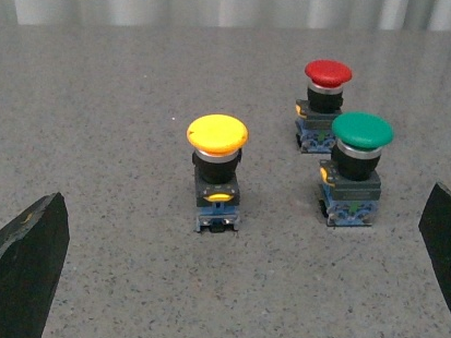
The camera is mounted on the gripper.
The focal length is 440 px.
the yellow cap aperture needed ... 38 millimeters.
